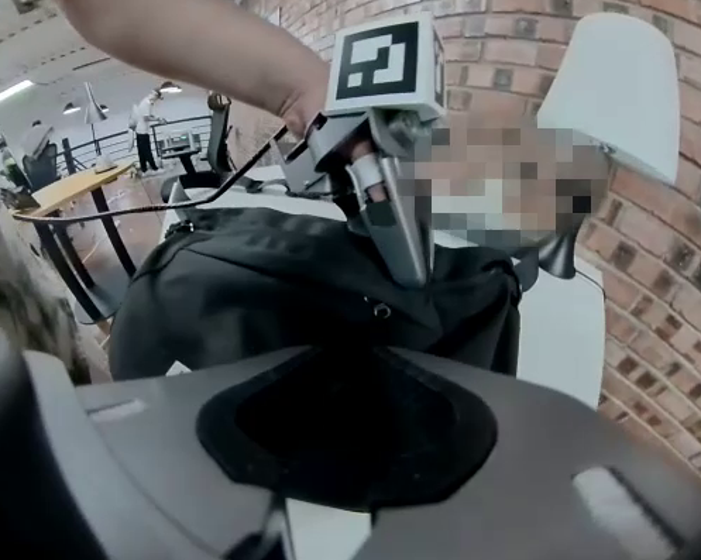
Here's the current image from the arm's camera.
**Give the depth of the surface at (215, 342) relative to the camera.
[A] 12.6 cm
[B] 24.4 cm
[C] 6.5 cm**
A

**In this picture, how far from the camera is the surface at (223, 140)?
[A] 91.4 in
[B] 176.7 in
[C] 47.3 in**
C

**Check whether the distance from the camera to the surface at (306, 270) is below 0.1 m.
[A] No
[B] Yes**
A

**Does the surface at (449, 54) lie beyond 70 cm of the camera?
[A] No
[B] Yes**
A

